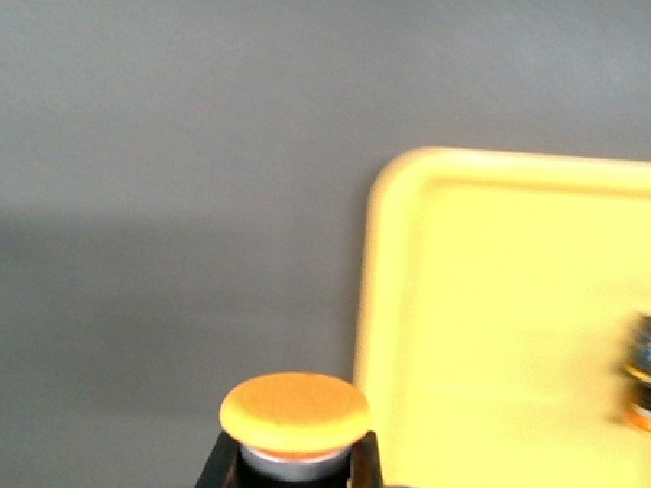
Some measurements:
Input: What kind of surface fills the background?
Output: A plain grey surface
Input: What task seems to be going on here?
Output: Probably moving small items to or from a tray
Input: Is it the point at (356, 42) or the yellow-capped button near (292, 410) that's closer to the camera? Tell me briefly.
Output: The yellow-capped button near (292, 410), it seems.
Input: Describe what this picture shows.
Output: A dark gripper at the bottom edge holds an object with a rounded yellow-orange cap beside a yellow tray, which has a small dark and orange item on it at the right edge.
Input: Estimate how far from the lens the point at (358, 384) is. Tell me briefly.
Output: Approximately 15.3 inches.
